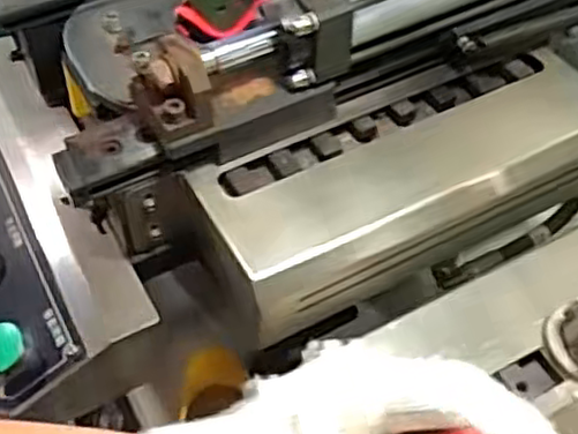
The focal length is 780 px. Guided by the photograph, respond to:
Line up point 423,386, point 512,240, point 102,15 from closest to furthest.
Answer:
point 423,386 < point 102,15 < point 512,240

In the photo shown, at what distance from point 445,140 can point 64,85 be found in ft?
1.26

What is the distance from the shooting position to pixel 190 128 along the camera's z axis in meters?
0.58

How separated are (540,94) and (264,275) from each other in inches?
11.92

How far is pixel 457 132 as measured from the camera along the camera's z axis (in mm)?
653

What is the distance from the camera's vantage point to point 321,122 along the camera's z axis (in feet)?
2.15

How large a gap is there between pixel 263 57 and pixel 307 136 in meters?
0.08

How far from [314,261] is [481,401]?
307 mm

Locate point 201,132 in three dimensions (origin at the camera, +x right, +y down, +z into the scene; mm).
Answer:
(-67, -65, 586)

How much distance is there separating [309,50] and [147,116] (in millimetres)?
138

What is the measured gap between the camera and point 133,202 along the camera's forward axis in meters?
0.62

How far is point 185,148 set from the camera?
1.935 feet

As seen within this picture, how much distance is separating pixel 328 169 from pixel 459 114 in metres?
0.13

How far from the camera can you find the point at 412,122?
26.62 inches

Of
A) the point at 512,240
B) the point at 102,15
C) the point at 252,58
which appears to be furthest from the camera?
the point at 512,240

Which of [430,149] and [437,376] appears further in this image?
[430,149]

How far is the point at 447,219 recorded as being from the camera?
2.044ft

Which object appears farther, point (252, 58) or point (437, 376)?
point (252, 58)

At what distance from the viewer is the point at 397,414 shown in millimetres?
286

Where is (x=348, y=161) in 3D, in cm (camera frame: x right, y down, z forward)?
(4.8, -4.7, 63.5)

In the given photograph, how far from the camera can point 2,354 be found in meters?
0.63

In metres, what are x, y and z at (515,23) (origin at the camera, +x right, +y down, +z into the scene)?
(0.197, -0.171, 0.686)
